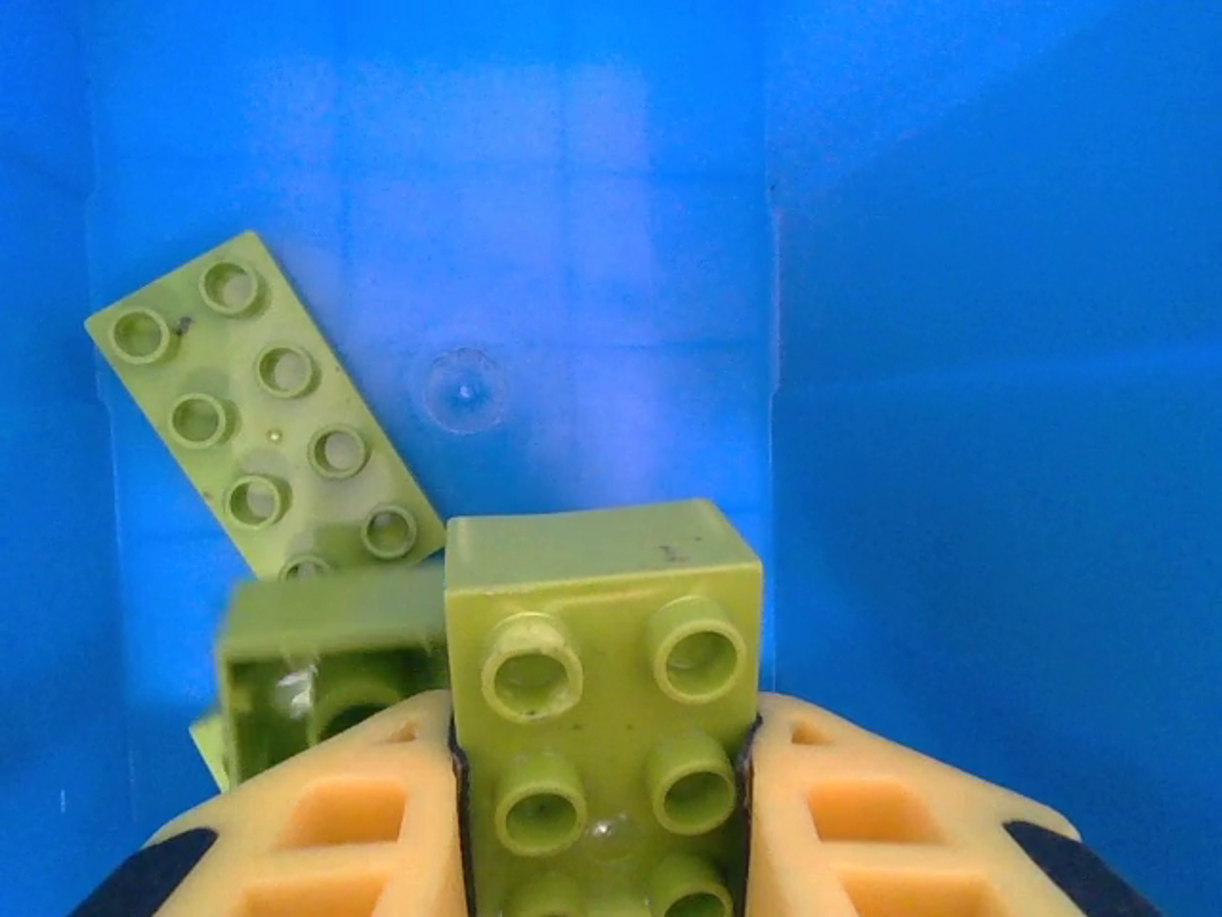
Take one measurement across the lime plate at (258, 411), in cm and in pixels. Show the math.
True span ≈ 3.2 cm
Edges: (191, 480), (350, 379)
Span in pixels = √((350 − 191)² + (480 − 379)²) = 188 px
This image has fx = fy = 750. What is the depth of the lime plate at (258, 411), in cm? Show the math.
Distance = focal length × true span ÷ span in pixels = 750 × 3.2 ÷ 188 = 12.8 cm
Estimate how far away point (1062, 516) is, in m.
0.086
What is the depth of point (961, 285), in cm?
10.2
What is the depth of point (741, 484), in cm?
15.3
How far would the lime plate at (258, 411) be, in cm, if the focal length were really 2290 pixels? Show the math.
Distance = focal length × true span ÷ span in pixels = 2290 × 3.2 ÷ 188 = 39.0 cm
